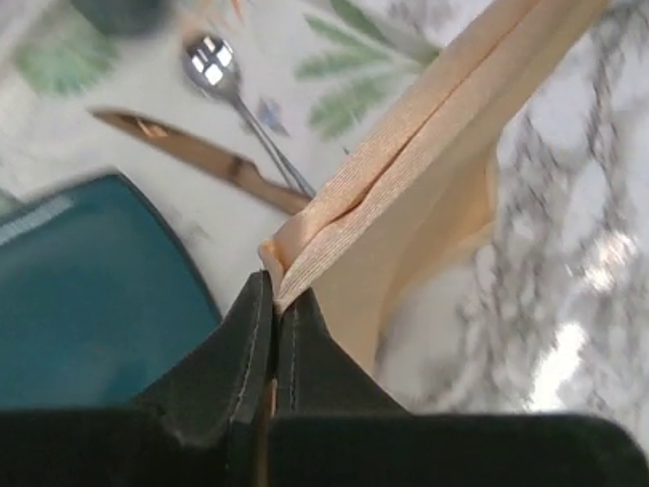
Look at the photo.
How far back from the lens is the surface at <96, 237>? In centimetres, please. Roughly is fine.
The camera is 37 cm from the surface at <96, 237>.
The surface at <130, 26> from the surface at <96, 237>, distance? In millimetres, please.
Approximately 155 mm.
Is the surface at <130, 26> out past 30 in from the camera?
no
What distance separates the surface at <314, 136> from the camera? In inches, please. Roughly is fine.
17 in from the camera.
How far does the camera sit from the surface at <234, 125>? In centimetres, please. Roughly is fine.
Roughly 42 cm.
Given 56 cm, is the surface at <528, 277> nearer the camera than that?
yes
